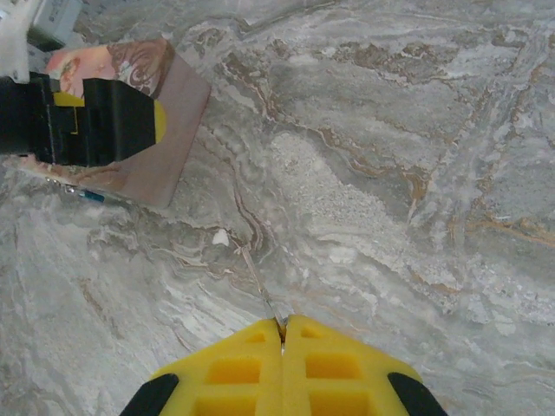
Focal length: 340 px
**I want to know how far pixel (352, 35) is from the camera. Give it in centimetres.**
Maybe 36.3 centimetres.

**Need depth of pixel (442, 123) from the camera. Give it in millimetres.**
Somewhere near 291 millimetres.

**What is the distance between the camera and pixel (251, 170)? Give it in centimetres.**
Roughly 36.9 centimetres.

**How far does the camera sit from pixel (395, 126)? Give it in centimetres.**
Depth: 30.9 centimetres.

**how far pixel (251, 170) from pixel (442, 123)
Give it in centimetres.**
Around 19.0 centimetres.

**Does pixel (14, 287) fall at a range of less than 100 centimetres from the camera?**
yep

